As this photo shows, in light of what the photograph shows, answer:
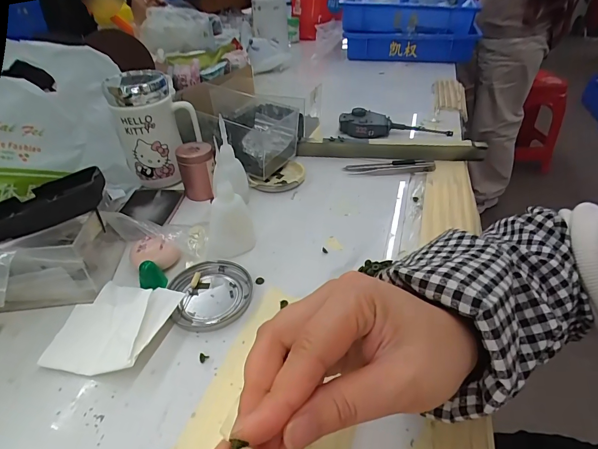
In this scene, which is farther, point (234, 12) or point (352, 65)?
point (234, 12)

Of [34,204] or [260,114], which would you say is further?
[260,114]

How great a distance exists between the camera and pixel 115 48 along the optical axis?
1.532 ft

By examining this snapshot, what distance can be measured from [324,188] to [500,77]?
4.097 ft

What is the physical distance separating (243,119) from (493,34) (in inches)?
46.26

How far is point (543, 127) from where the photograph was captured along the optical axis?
1899mm

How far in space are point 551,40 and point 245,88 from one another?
125.6cm

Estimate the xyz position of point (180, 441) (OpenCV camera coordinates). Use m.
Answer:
(-0.080, 0.145, 0.237)

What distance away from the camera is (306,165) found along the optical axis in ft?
1.701

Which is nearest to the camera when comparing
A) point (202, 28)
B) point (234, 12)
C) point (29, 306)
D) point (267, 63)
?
point (29, 306)

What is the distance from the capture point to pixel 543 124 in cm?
187.3

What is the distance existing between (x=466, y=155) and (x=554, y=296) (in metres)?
0.312

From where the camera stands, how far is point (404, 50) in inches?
39.42

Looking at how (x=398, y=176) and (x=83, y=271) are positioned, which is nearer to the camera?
(x=83, y=271)

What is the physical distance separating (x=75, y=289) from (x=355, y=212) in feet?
1.005

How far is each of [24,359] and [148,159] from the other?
262mm

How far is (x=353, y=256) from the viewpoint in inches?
14.81

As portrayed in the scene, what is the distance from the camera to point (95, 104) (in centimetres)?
47.0

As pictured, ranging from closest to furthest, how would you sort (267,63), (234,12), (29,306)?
1. (29,306)
2. (267,63)
3. (234,12)

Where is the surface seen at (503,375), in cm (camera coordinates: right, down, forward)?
(10.0, 7.4, 17.3)

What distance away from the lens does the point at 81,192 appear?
311 millimetres

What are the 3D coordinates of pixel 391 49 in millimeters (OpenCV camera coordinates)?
(262, -497, 1002)

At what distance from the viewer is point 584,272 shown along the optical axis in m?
0.273
